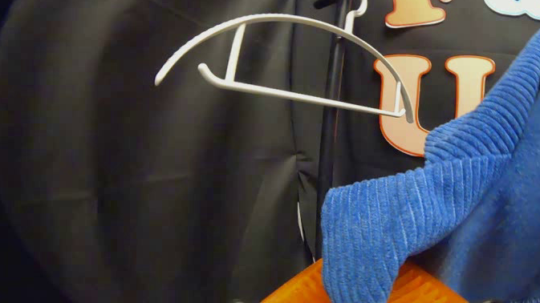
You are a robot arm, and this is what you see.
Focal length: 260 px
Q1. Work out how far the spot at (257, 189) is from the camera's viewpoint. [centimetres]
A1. 68.1 cm.

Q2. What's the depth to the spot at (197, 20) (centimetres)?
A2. 47.8 cm.

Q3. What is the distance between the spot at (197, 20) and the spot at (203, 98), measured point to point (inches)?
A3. 7.6 in.

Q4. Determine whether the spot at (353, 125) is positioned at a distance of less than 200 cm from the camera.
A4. Yes.

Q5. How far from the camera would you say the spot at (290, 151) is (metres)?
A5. 0.788 m.

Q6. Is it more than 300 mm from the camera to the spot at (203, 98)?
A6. Yes.

